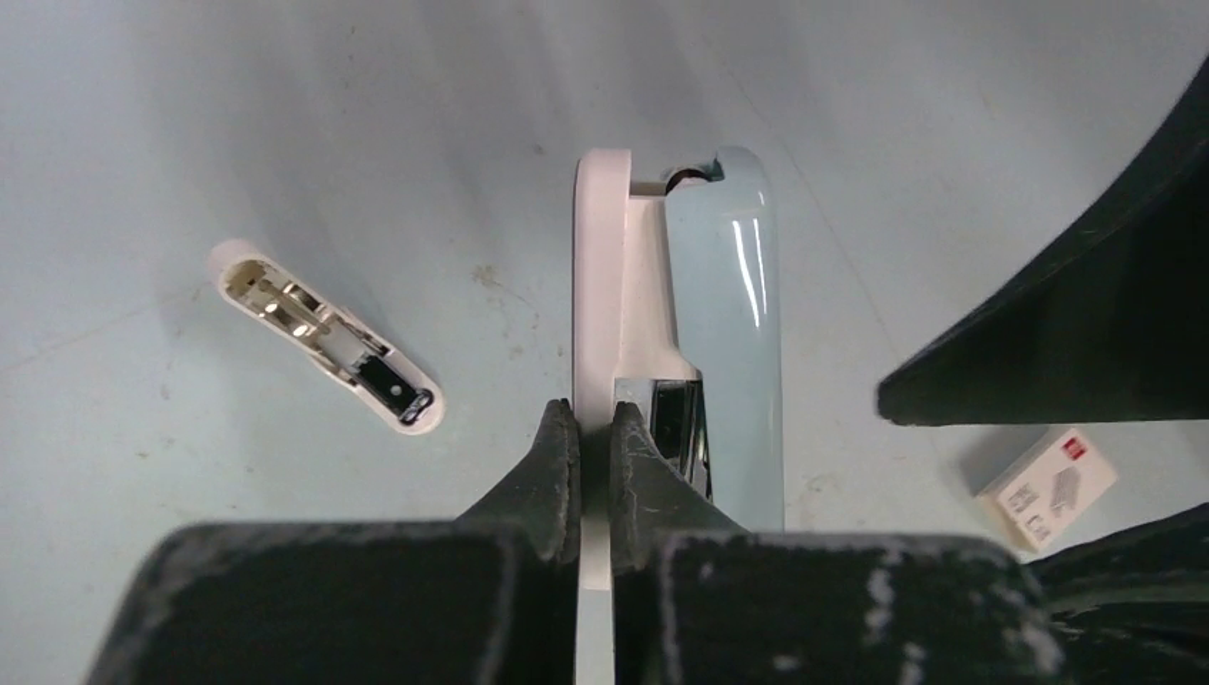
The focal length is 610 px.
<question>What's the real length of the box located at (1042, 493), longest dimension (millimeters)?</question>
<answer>57</answer>
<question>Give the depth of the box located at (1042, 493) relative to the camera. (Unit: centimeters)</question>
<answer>27.3</answer>
